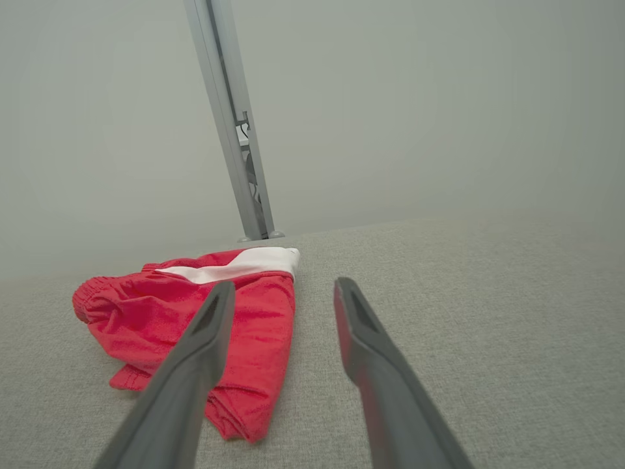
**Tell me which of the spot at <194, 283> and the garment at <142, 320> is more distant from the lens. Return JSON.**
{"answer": "spot at <194, 283>"}

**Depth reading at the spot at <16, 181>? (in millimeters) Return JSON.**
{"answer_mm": 627}

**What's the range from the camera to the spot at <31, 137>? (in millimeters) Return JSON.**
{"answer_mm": 594}

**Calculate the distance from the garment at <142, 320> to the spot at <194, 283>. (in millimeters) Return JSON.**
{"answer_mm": 52}

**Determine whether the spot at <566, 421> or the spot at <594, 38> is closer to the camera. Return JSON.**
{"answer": "spot at <566, 421>"}

